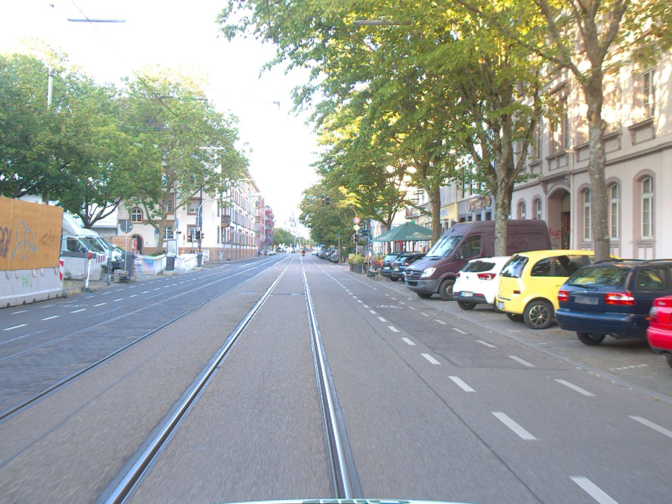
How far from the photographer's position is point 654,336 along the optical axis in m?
8.83

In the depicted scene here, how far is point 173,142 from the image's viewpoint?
69.9 meters

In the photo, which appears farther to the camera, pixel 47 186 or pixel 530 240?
pixel 47 186

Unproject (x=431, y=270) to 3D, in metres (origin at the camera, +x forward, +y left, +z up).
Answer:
(22.68, -3.16, -0.58)

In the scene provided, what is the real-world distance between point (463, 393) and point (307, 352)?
124 inches

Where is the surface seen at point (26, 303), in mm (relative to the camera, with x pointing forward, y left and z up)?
(20425, 9416, -1496)

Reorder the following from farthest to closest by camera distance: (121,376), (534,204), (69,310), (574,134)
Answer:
(534,204), (574,134), (69,310), (121,376)

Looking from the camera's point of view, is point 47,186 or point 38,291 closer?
point 38,291

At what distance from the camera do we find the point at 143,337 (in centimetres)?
1221

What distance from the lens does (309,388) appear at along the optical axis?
7.63 meters

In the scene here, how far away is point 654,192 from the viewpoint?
20955 mm

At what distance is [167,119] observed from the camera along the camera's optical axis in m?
69.0

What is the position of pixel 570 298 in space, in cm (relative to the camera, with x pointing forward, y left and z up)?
(1172, -402, -76)

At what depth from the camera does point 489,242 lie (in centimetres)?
2333

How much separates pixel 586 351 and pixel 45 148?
25221 mm

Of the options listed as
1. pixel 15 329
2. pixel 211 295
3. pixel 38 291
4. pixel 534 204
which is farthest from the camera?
pixel 534 204

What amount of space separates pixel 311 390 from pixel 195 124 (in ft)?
214

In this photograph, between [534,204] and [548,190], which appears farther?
[534,204]

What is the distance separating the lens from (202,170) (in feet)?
241

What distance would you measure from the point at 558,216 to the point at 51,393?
25.8 m

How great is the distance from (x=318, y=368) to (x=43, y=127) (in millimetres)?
26097

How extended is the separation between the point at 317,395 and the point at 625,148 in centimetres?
1888

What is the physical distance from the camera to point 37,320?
15478mm
